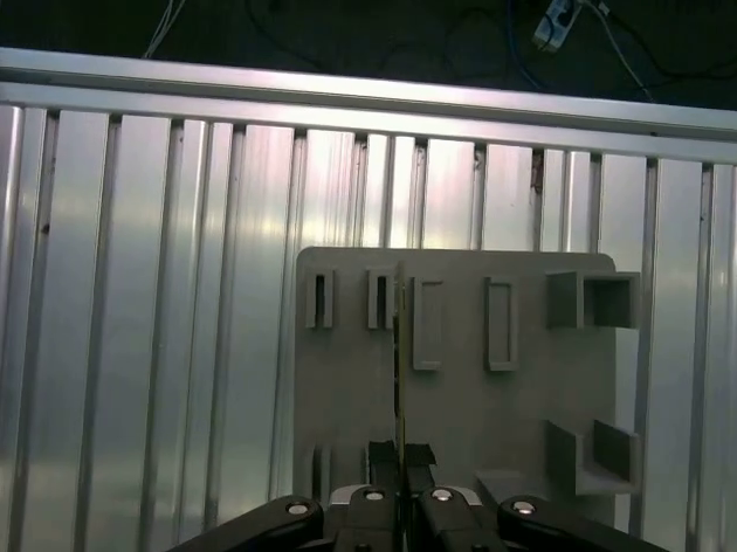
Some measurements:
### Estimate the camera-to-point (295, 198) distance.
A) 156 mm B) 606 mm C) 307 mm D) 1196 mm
C

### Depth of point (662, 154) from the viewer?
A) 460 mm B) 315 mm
B

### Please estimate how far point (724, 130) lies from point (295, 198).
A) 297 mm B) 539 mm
A

